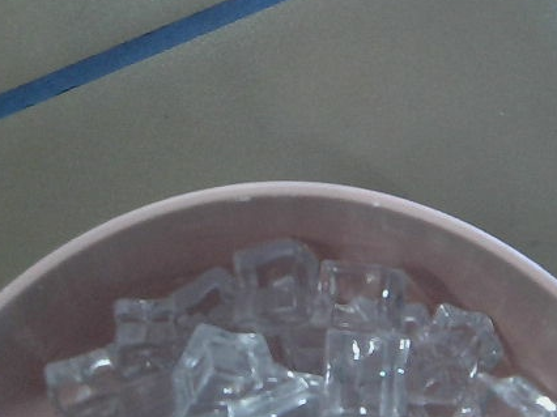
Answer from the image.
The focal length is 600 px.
Check whether the ice near x=366, y=364 measures more than 0.05 m from side to side. Yes or no?
No
